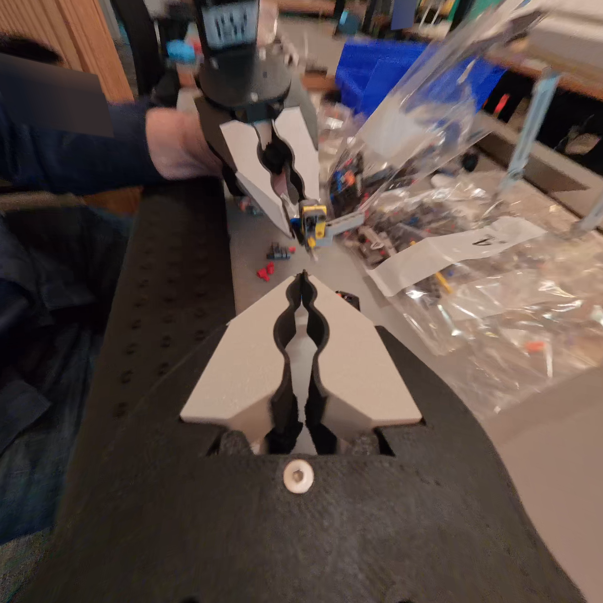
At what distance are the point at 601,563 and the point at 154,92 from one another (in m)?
1.693

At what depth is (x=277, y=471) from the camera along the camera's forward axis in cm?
5.0

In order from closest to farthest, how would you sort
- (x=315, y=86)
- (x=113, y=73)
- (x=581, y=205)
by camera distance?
(x=581, y=205), (x=113, y=73), (x=315, y=86)

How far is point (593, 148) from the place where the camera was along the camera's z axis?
5.153 feet

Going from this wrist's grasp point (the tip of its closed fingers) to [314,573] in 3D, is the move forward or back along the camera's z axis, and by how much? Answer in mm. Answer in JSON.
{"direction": "back", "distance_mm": 114}

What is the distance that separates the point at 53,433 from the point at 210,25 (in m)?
0.388

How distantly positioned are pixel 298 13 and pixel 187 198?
1.868 metres

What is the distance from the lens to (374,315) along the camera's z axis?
0.243m

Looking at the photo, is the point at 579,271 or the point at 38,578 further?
the point at 579,271

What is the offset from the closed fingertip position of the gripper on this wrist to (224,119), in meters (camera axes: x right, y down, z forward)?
(-0.061, -0.127, 0.045)

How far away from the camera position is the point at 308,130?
203 millimetres

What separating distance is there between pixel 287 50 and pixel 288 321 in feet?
3.022

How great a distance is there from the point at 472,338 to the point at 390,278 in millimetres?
88

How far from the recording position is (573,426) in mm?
190

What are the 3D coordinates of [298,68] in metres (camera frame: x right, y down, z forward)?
(-0.009, -0.626, 0.680)

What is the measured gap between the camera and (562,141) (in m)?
1.663

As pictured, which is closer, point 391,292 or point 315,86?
point 391,292

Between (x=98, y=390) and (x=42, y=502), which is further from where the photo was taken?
(x=42, y=502)

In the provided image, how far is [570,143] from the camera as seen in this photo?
1683mm

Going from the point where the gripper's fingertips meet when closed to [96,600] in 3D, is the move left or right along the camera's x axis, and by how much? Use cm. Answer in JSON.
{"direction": "left", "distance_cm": 3.0}

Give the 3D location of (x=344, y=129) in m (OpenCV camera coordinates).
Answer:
(0.083, -0.328, 0.484)

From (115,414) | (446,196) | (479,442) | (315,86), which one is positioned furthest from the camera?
(315,86)

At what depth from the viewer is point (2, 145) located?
266mm

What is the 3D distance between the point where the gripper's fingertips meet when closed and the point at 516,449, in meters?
0.194

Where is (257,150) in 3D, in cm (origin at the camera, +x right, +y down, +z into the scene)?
(-3.4, -11.7, 19.6)

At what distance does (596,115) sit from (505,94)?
2.405 ft

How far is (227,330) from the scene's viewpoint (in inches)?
3.65
